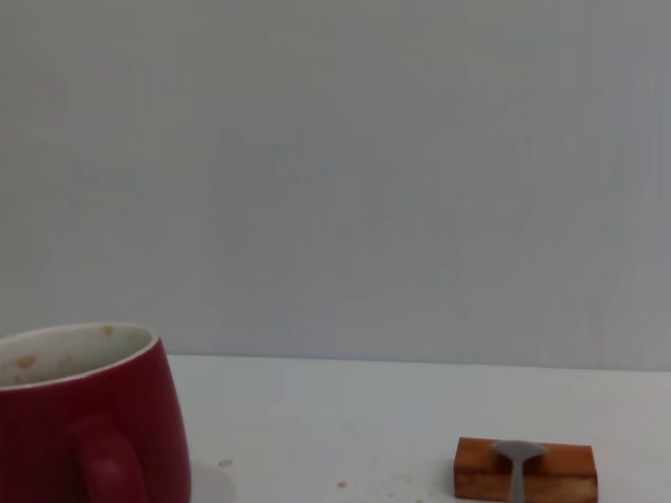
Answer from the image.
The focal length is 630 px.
Is the point at (65, 247) or is the point at (388, 116) the farther one from the camera?
(A) the point at (65, 247) (B) the point at (388, 116)
-> A
closest to cam between the point at (315, 277) and the point at (513, 444)?
(A) the point at (315, 277) (B) the point at (513, 444)
-> B
Give the depth of the point at (538, 341) relative to the camera.
(A) 876 mm (B) 443 mm
-> B
Estimate depth: the point at (96, 135).
(A) 290 mm (B) 484 mm
-> B
How distant is the point at (538, 341) from the point at (369, 155)?
(A) 251 mm (B) 174 mm
-> B
is the camera less than 200 mm away from the point at (369, 155)
(A) Yes (B) No
-> B
